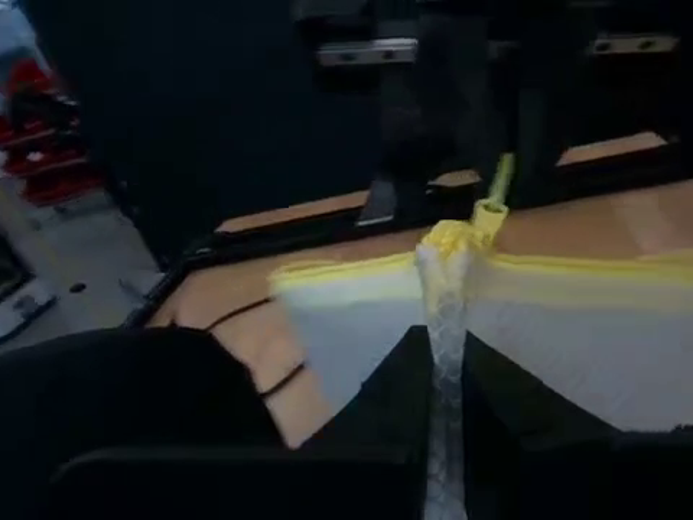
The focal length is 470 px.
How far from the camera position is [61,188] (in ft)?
13.510

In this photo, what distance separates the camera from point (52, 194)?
13.543ft

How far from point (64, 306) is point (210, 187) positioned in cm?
236.0

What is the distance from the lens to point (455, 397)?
85 mm

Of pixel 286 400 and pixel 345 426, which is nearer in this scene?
pixel 345 426

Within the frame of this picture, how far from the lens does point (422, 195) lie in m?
0.624

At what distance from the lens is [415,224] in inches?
24.86

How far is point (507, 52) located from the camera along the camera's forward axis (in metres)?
0.205

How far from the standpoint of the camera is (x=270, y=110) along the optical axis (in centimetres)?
127.2

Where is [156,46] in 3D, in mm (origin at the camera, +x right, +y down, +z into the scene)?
(-487, -550, 1250)

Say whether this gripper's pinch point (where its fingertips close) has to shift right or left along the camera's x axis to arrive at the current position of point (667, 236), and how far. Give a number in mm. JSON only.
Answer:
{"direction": "right", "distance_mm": 313}

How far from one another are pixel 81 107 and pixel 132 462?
1623 mm

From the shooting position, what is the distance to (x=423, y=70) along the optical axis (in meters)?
0.216

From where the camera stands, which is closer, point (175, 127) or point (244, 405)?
point (244, 405)

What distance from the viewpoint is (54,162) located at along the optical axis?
13.166ft

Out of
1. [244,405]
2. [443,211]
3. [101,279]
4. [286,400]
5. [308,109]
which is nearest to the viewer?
[244,405]

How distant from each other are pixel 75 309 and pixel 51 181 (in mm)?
1567

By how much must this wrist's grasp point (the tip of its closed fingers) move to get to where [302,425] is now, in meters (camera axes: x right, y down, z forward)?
(-0.055, 0.119, 0.289)

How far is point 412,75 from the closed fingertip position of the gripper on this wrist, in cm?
16.0

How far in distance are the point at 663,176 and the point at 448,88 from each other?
1.589 feet

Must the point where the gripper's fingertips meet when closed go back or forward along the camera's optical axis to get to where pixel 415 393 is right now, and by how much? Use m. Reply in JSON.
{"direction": "back", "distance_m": 0.039}

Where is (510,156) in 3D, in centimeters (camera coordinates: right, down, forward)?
(7.2, -4.5, 19.9)

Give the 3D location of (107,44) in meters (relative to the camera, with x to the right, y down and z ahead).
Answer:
(-0.624, -0.567, 1.278)

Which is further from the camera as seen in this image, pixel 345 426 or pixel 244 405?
pixel 244 405

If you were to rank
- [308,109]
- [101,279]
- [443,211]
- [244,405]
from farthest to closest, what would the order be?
1. [101,279]
2. [308,109]
3. [443,211]
4. [244,405]

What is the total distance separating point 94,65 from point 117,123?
0.521 feet

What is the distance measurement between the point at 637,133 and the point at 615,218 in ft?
0.886
